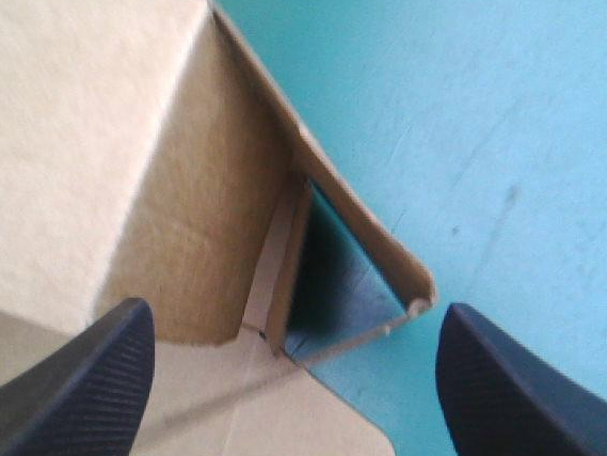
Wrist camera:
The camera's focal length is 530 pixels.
- What's the additional depth of the surface at (178, 401) compared with the surface at (2, 392)?
Options: 15.8 inches | 10.2 inches | 6.7 inches | 24.2 inches
- 10.2 inches
- How far apart are the surface at (178, 401) and the surface at (445, 88) in real space, point to point?
Options: 10.1 inches | 5.6 inches
- 10.1 inches
- Find the depth of the surface at (285, 305).
Options: 12.1 inches | 6.3 inches
- 12.1 inches
- how far away is the surface at (285, 305) from the surface at (2, 392)
Options: 9.1 inches | 1.4 inches | 2.6 inches | 4.8 inches
- 9.1 inches
- Distance between the surface at (569, 317) and the surface at (523, 255) please
Options: 0.8 inches | 1.6 inches | 6.6 inches | 3.2 inches
- 1.6 inches
- What distance separates the surface at (445, 88) from the camera?
Options: 6.4 inches | 12.8 inches
- 12.8 inches
